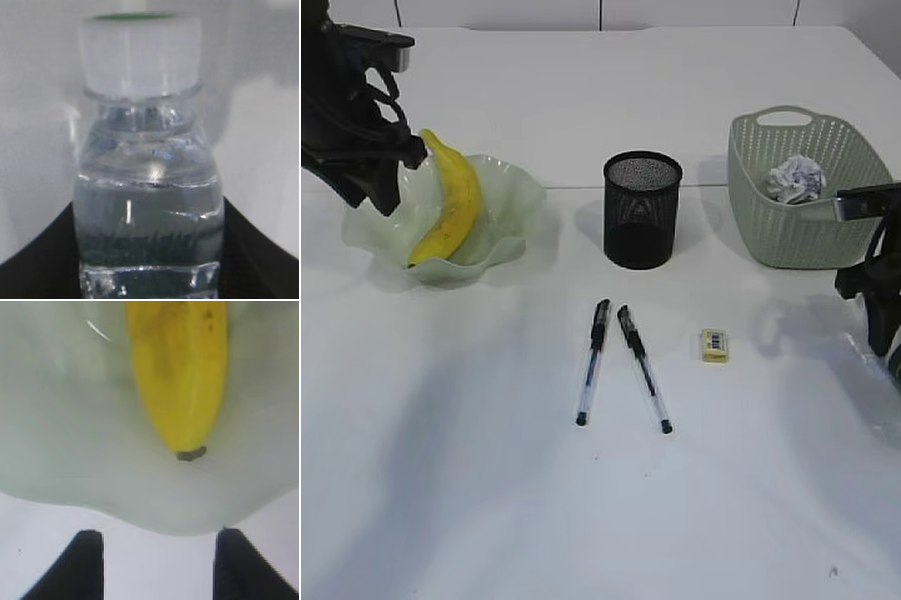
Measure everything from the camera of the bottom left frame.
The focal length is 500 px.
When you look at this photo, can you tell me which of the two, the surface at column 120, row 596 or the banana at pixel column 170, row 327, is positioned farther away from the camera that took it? the surface at column 120, row 596
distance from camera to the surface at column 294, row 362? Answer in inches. about 8.8 inches
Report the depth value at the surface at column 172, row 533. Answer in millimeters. about 239 millimeters
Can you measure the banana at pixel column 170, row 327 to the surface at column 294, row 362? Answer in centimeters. about 6.9 centimeters
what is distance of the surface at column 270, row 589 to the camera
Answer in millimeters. about 90 millimeters
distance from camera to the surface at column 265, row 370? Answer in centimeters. about 22.4 centimeters
